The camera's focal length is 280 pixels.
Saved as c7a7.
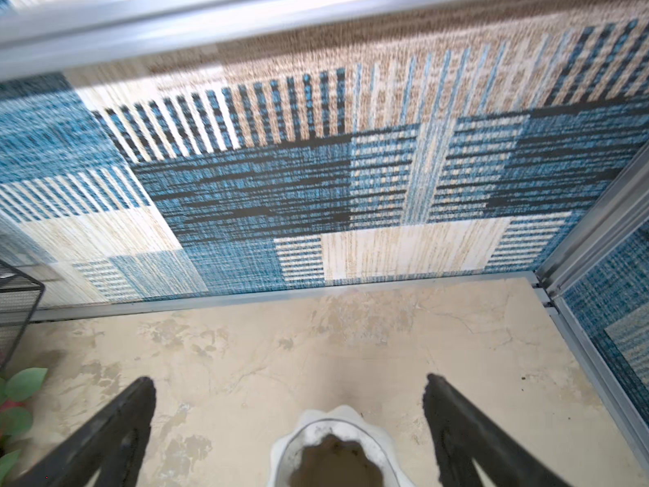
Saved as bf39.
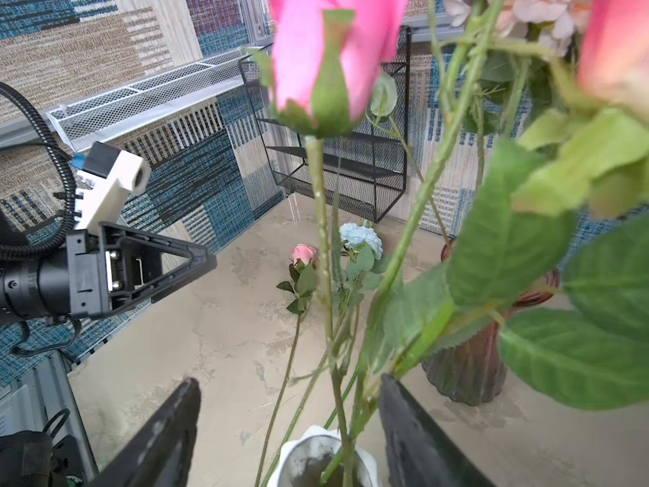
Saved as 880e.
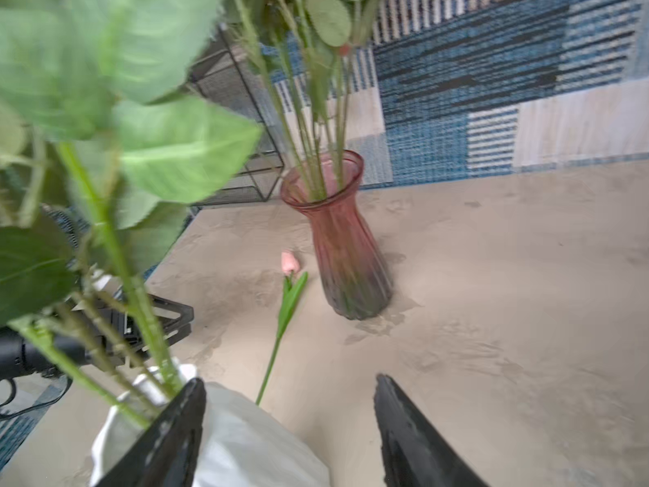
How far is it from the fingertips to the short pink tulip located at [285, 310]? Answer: Around 38.9 cm, I'd say.
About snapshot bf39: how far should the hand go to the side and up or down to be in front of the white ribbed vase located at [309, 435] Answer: The offset is 1.2 cm to the right and 10.5 cm down.
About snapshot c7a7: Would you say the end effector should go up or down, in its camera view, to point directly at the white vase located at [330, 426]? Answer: Head down to aim at the white vase located at [330, 426].
